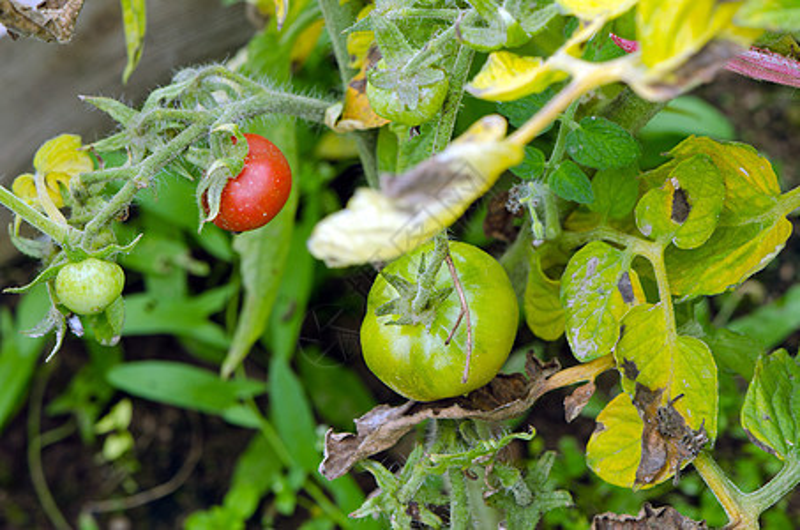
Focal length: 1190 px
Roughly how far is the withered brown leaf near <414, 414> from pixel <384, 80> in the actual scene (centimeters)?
Approximately 11.5 cm.

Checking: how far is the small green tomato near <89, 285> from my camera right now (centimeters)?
Approximately 34.1 cm.

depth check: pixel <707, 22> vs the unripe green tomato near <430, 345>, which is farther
The unripe green tomato near <430, 345>.

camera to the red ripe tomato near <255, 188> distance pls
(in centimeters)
Approximately 37.5 cm.

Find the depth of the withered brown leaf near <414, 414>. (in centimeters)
Approximately 39.1 cm.

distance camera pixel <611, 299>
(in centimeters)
Approximately 38.2 cm.

